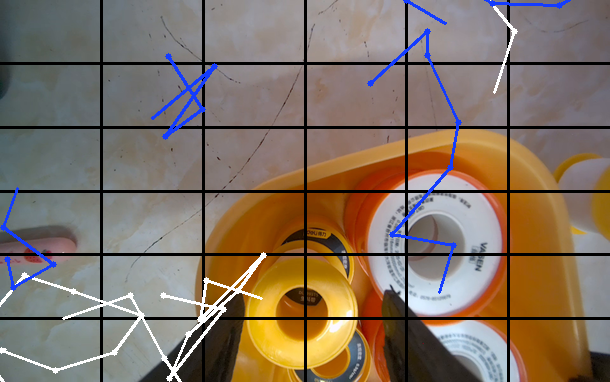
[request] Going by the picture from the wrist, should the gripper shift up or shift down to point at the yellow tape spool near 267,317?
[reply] Down
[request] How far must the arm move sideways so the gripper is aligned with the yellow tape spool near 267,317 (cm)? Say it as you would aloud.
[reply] Two centimetres to the left
